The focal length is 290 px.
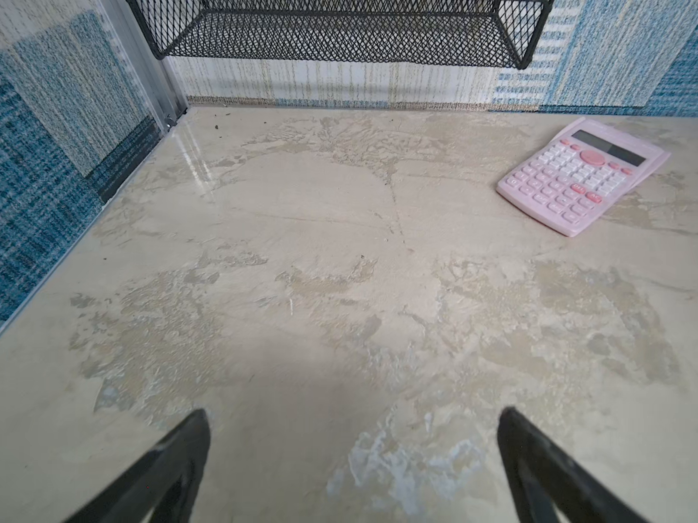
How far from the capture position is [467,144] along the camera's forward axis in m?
0.298

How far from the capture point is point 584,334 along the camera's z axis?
177mm

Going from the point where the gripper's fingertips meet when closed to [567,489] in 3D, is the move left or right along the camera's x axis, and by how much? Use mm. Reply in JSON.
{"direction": "right", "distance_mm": 50}

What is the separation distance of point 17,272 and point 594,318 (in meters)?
0.448

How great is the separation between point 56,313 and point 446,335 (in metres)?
0.250

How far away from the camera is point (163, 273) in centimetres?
21.1

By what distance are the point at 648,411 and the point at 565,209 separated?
13.7 cm

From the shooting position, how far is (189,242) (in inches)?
8.96

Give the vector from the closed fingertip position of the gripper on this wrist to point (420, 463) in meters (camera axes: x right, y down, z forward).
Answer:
(0.033, 0.043, 0.046)

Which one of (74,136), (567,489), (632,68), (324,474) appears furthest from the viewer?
(632,68)

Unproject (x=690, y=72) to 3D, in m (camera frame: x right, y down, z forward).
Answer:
(0.410, -0.213, 0.337)

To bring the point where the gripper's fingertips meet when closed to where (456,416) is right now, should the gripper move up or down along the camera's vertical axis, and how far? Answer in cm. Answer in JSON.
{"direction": "down", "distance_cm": 2.8}

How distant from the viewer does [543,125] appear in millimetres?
319

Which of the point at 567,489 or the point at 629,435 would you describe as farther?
the point at 629,435

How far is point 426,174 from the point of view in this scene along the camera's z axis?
0.271 m

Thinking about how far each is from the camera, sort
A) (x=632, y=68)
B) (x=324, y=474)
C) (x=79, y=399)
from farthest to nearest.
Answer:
(x=632, y=68) > (x=79, y=399) > (x=324, y=474)

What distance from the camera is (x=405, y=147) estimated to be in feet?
0.976

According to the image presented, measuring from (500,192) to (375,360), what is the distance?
177 millimetres

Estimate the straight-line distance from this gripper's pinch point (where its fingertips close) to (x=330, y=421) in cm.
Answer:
6.5

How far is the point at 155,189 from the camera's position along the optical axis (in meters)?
0.267

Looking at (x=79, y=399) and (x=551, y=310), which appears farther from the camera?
(x=551, y=310)

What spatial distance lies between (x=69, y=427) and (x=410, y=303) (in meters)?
0.195

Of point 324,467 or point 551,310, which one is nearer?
point 324,467

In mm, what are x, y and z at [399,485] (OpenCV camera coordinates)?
(24, 97, 137)

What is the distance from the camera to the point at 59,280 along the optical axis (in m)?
0.210

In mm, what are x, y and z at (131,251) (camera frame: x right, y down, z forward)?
(-163, -7, 224)

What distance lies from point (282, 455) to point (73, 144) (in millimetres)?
358
